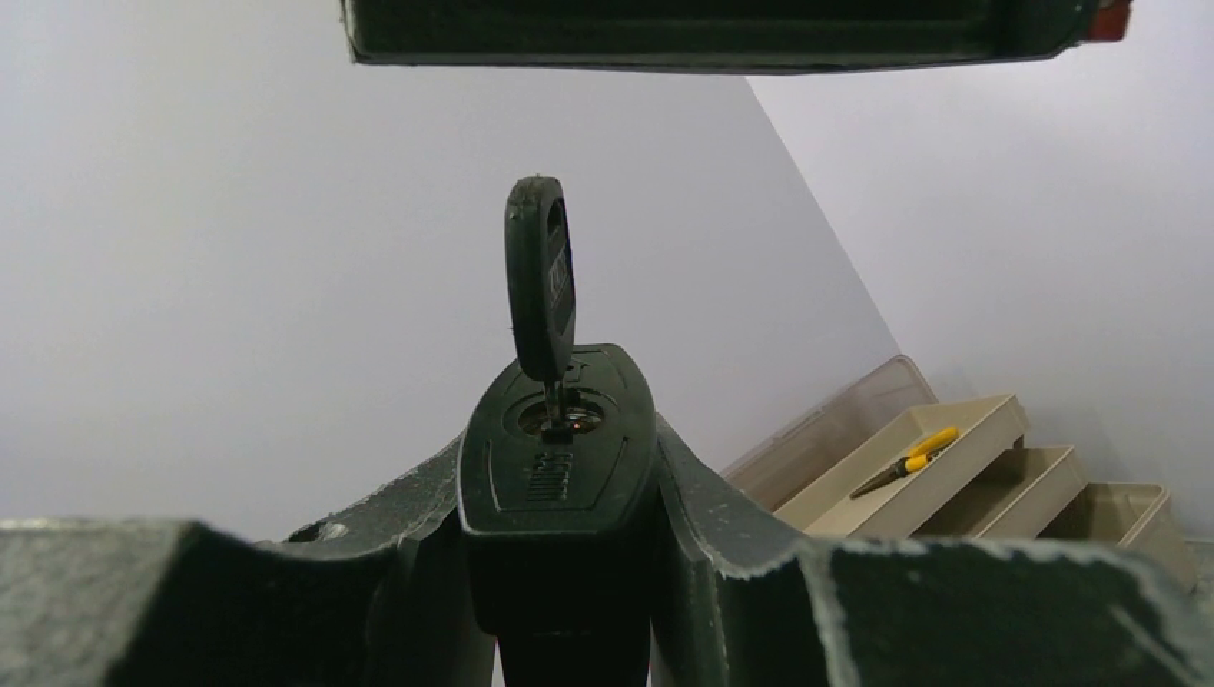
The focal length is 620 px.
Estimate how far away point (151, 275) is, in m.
0.664
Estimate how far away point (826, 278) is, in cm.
97.6
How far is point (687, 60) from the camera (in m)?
0.079
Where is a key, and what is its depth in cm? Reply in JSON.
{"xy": [537, 222], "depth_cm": 8.7}
